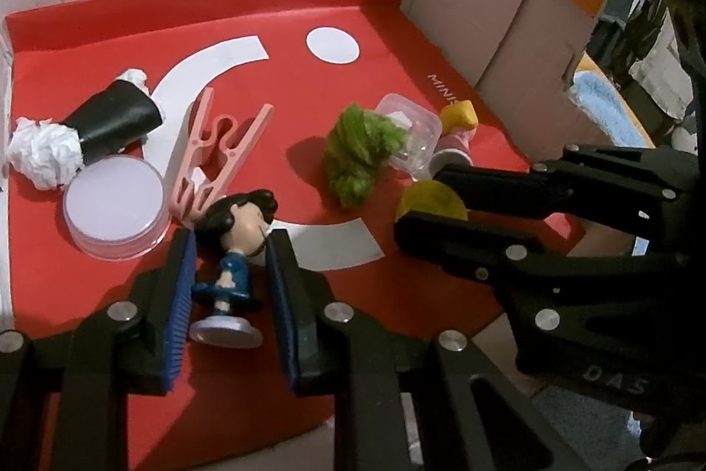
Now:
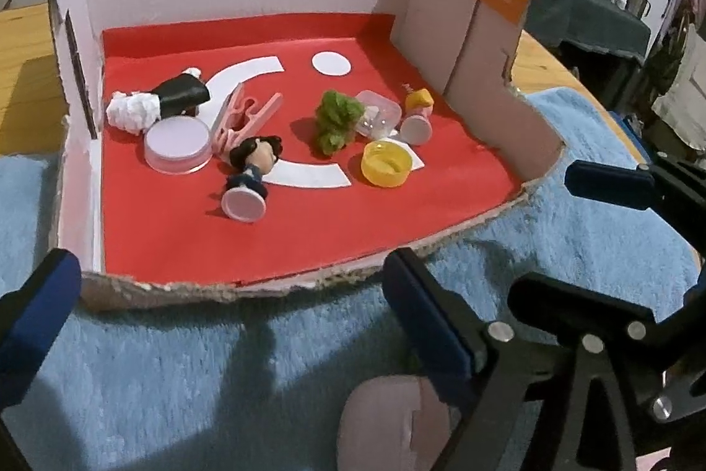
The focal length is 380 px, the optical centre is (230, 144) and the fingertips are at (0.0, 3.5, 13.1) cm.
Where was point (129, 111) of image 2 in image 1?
[33, 162]
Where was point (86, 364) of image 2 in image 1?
out of view
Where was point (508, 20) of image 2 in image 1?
[579, 6]
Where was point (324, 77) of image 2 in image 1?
[326, 68]
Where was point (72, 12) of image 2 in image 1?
out of view
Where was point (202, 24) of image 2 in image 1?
out of view
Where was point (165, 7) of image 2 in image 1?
out of view
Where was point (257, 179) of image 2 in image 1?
[242, 284]
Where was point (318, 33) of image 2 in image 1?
[312, 1]
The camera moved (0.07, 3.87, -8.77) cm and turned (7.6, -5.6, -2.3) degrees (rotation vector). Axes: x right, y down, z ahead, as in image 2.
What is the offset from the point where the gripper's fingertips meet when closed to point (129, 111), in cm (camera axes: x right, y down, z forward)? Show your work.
Match in image 1: (33, 162)
Lens distortion: large, but it mostly cancels out here
Without the rotation = (33, 162) rotated by (-7.6, 5.6, 2.3) degrees = (74, 204)
Shift in y = 204 - 111 = 93 px
Pixels from centre = 204 - 144 = 60 px
Depth = (focal length · move down - pixels from centre · move ahead) / shift = (380 · 3.87 - 60 · (-8.77)) / 93 = (1470.6 - (-526.2)) / 93 = 1996.8 / 93 = 21.5 cm
Right of the camera ≈ -5.9 cm
Down from the camera ≈ -1.9 cm
Offset = (right, down, depth) - fingertips = (-5.9, -1.9, 21.5) - (0.0, 3.5, 13.1) = (-5.9, -5.4, 8.4) cm
Is that point where the fingertips would close? no
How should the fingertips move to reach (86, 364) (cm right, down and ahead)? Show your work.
Match in image 1: out of view, so can't triangulate
Depth ≈ 13.7 cm
Right of the camera ≈ -6.3 cm
Down from the camera ≈ 9.6 cm
Offset = (right, down, depth) - fingertips = (-6.3, 9.6, 13.7) - (0.0, 3.5, 13.1) = (-6.3, 6.1, 0.6) cm
Is that point where the fingertips would close? no
